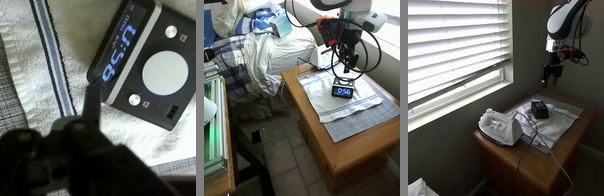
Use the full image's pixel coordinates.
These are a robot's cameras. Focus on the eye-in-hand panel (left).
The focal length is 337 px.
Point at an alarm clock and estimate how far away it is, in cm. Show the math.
Location: (165, 73)
Edges: (126, 112), (178, 11)
Size in pixels = √((178 − 126)² + (112 − 11)²) = 114 px
Real size ≈ 9.4 cm
Depth = focal length × real size / size in pixels = 337 × 9.4 / 114 = 27.8 cm
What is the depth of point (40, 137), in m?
0.12
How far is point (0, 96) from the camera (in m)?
0.34
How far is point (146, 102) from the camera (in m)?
0.28
